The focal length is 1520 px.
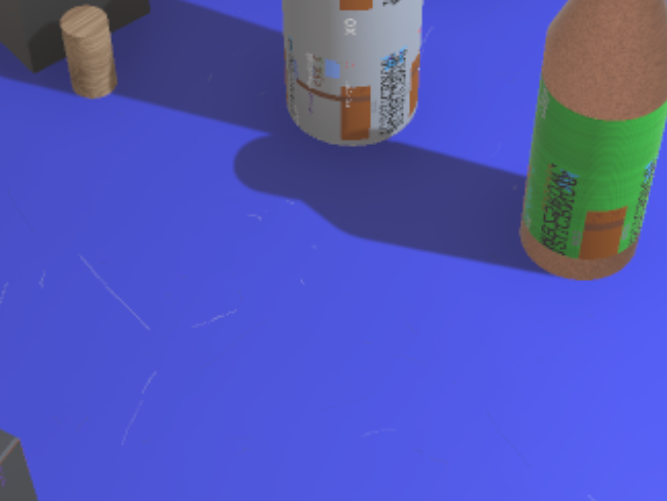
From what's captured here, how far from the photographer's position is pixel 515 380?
0.660 m

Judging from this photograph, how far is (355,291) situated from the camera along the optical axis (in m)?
0.693

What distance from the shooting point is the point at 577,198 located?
65.6 cm

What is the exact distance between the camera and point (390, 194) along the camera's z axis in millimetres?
731

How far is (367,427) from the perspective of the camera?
64.5 centimetres
